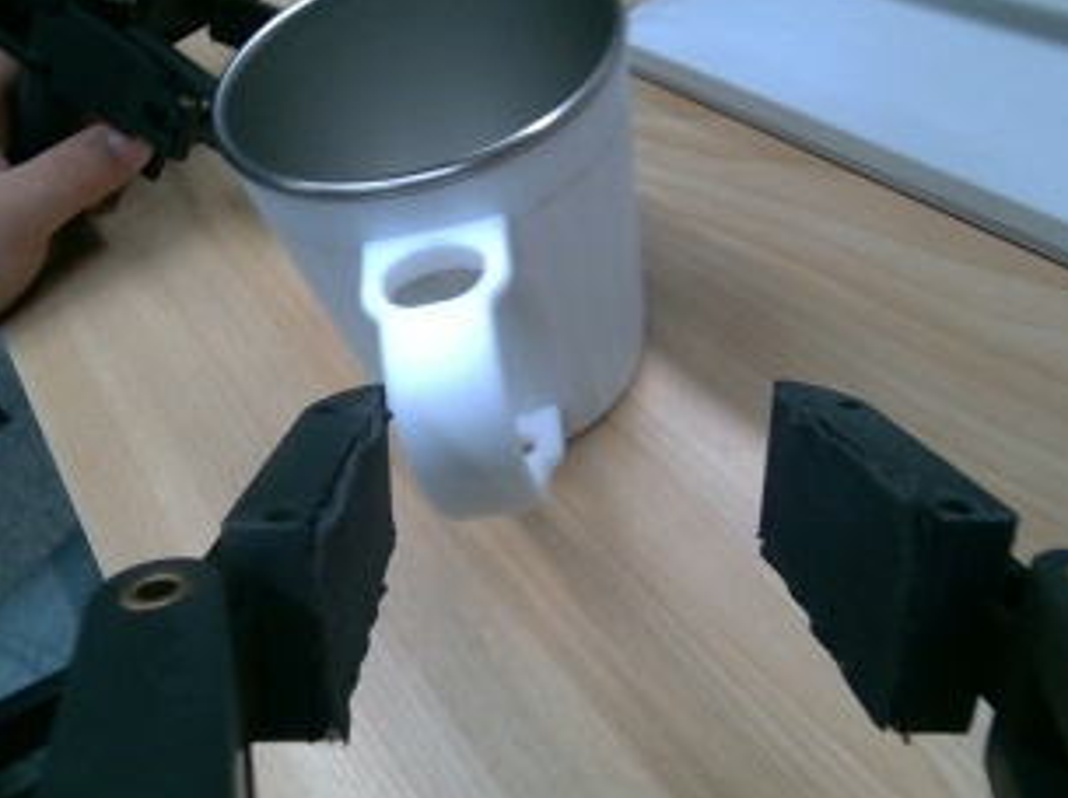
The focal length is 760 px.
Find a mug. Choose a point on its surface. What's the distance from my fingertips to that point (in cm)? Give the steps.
Where the fingertips would meet: pixel (573, 439), depth ≈ 11.2 cm
Mug: pixel (425, 127), depth ≈ 20.0 cm
Ahead = object depth - fingertip depth = 20.0 - 11.2 = 8.8 cm
Right of the fingertips ≈ -3.2 cm
Down from the fingertips ≈ -7.6 cm
Distance = √(ahead² + right² + down²) = √(8.8² + (-3.2)² + (-7.6)²) = 12.1 cm
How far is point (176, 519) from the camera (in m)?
0.221
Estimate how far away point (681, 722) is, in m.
0.164
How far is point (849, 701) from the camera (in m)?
0.160
